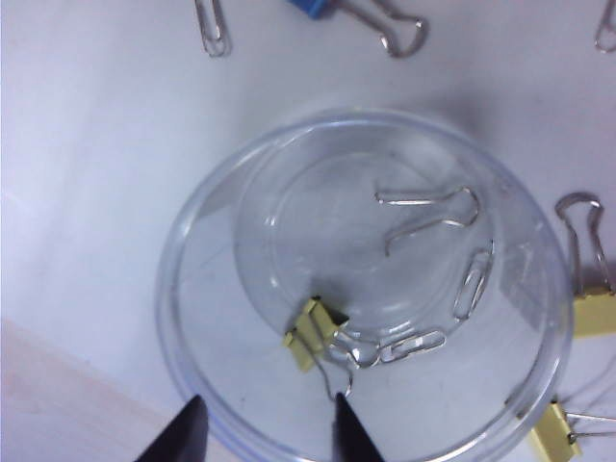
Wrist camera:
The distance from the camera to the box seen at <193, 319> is 18 cm.
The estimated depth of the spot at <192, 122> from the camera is 16 cm.
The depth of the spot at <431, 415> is 18 cm.
